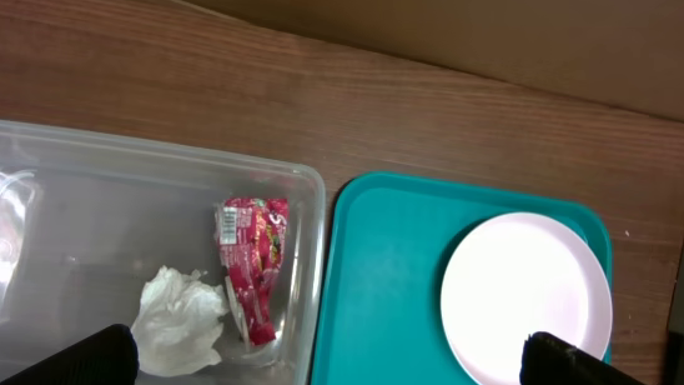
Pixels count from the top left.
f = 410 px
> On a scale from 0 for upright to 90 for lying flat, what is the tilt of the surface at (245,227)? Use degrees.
69
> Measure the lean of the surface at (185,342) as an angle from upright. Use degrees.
53
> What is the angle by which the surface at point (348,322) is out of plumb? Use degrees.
90
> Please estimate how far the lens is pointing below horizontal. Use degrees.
76
